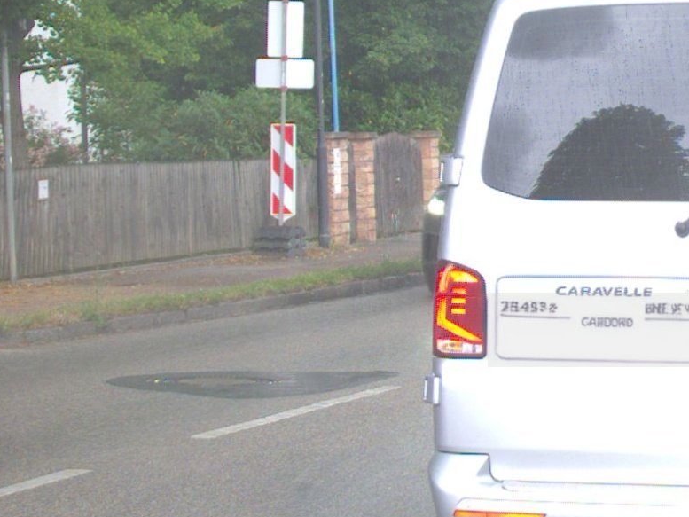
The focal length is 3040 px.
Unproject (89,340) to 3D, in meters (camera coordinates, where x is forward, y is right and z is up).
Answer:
(21.42, -1.78, -0.56)

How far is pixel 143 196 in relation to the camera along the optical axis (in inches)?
1178

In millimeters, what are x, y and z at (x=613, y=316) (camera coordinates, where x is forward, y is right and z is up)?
(8611, 762, -164)

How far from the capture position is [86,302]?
24.3 m

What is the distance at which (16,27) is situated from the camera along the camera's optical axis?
26532 mm

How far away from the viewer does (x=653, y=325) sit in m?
8.59

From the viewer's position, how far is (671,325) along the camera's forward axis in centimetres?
858

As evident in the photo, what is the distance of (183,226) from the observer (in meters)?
31.2

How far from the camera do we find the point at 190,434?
14.9 m

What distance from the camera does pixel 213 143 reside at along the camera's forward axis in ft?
120

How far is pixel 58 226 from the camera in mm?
27919
